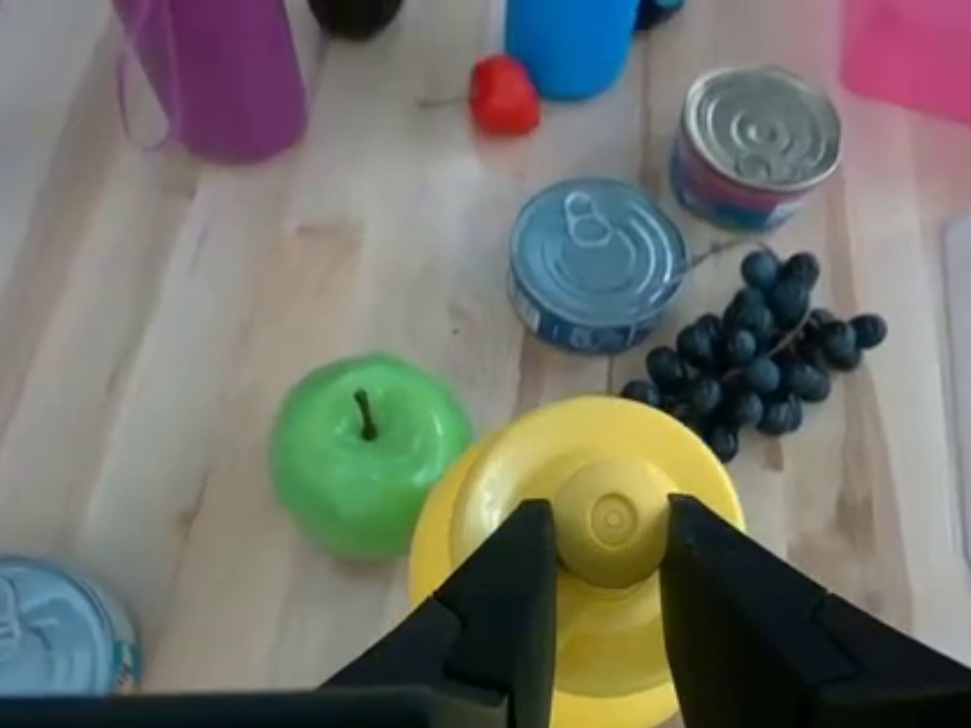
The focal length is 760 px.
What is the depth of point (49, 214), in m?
0.374
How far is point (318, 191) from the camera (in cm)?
39.7
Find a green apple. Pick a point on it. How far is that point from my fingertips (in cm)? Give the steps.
Where the fingertips would meet: at (621, 541), depth ≈ 10.9 cm
Green apple: at (371, 437), depth ≈ 28.0 cm
Forward = object depth − fingertip depth = 28.0 − 10.9 = 17.1 cm
Right of the fingertips ≈ -7.6 cm
Down from the fingertips ≈ -0.9 cm
Total distance = √(forward² + right² + down²) = √(17.1² + (-7.6)² + (-0.9)²) = 18.7 cm
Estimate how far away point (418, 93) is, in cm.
42.9
